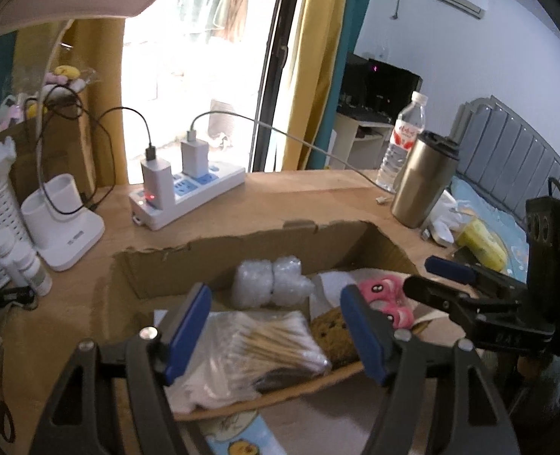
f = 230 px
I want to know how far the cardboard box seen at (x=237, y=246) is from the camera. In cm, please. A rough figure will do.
19 centimeters.
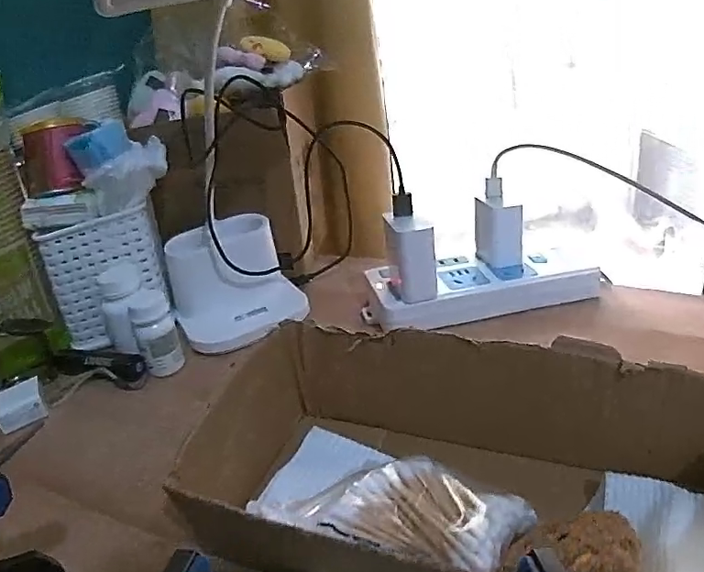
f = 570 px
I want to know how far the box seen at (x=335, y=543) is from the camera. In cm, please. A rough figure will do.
18 centimeters.
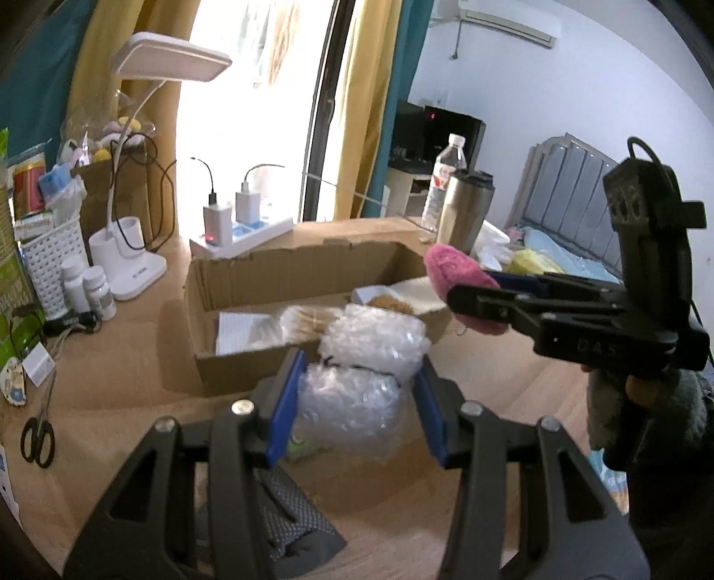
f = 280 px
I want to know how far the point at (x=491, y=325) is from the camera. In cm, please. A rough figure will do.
16 centimeters.
